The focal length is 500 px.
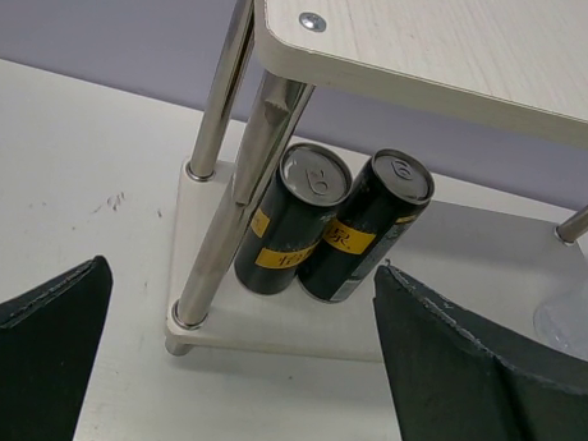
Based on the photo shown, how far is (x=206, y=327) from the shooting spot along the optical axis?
0.414 metres

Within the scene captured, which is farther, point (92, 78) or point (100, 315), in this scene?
point (92, 78)

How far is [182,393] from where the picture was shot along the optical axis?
1.443ft

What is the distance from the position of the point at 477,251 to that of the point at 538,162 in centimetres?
26.4

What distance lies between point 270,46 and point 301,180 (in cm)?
16.0

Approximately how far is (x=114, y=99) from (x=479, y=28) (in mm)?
483

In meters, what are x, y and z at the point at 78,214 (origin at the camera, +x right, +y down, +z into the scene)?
(-0.224, -0.007, 0.505)

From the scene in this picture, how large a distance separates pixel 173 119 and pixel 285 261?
31.6cm

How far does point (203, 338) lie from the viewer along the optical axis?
1.345 feet

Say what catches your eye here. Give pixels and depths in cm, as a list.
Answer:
- cans (326, 226): 36.9 cm

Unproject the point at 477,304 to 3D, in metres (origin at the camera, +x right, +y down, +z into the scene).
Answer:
(0.189, 0.087, 0.531)

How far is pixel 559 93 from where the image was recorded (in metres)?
0.240

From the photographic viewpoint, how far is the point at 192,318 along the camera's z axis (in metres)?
0.401

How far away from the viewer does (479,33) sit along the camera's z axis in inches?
9.81

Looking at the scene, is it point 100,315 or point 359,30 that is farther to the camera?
point 359,30

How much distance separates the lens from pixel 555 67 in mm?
256

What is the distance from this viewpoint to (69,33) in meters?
0.565

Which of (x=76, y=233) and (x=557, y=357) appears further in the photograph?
(x=76, y=233)
